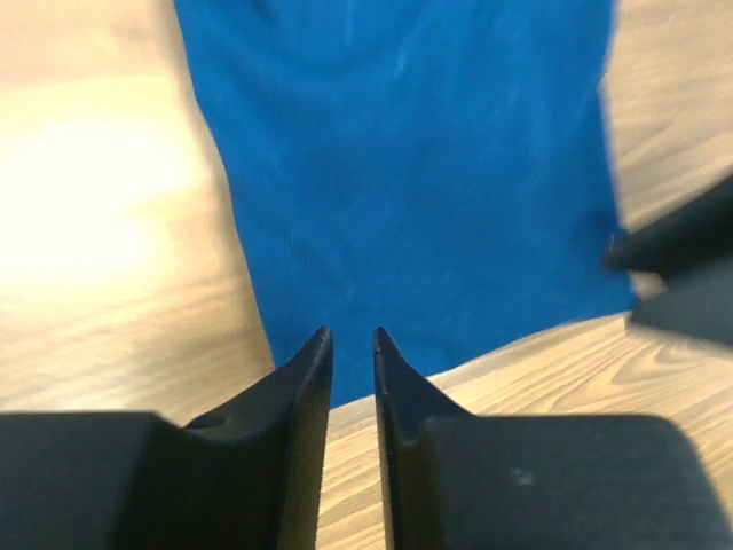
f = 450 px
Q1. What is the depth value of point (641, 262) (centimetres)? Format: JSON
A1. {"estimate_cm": 16.7}

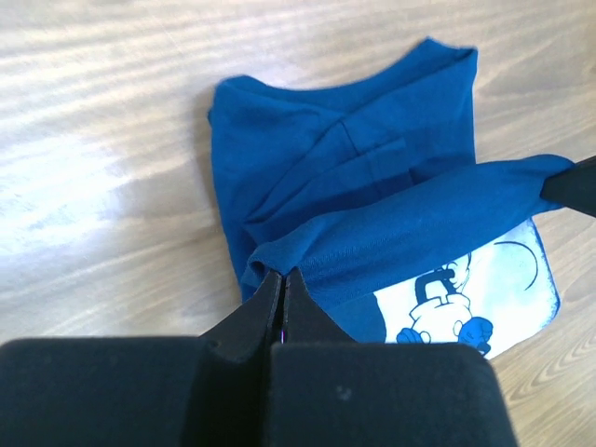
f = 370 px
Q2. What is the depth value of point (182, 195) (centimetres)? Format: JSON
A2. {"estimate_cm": 20.0}

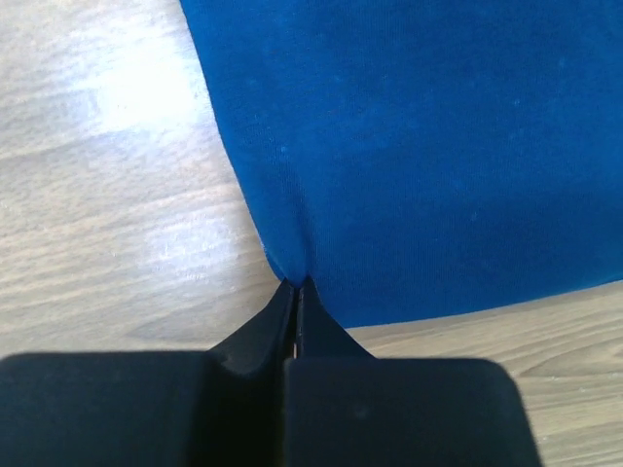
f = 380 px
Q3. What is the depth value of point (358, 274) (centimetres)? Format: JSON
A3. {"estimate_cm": 14.9}

